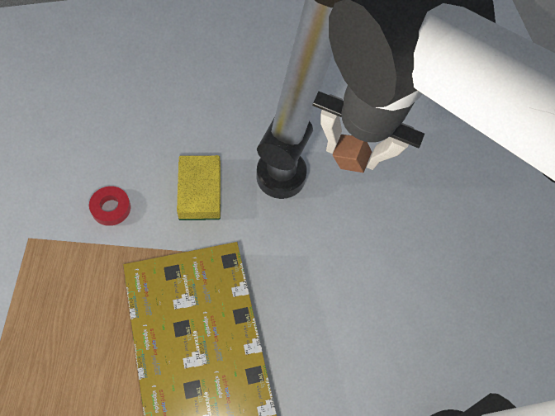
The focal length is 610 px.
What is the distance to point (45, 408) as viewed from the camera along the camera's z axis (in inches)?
36.47

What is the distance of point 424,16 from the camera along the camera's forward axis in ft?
1.486

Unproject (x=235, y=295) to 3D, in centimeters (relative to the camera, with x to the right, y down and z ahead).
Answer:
(-6.6, 13.8, 96.2)

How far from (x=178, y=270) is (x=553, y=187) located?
0.709 m

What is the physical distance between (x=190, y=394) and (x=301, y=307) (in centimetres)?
23.5

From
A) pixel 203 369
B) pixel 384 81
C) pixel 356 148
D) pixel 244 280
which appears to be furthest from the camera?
pixel 244 280

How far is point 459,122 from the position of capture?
3.936 feet

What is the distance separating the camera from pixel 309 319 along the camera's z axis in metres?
1.010

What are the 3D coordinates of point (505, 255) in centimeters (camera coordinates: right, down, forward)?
(40.1, 8.4, 107.9)

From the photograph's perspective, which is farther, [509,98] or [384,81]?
[384,81]

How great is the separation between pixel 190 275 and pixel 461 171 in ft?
1.790

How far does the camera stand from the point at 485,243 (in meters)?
1.087

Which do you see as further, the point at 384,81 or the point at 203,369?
the point at 203,369

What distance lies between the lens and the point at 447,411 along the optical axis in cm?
92.4

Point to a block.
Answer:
(352, 153)

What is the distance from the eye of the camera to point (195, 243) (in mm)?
1059

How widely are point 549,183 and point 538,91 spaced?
2.752ft

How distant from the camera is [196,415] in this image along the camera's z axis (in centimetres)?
88.0

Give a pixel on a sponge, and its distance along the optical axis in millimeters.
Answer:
[199,187], 1068 millimeters
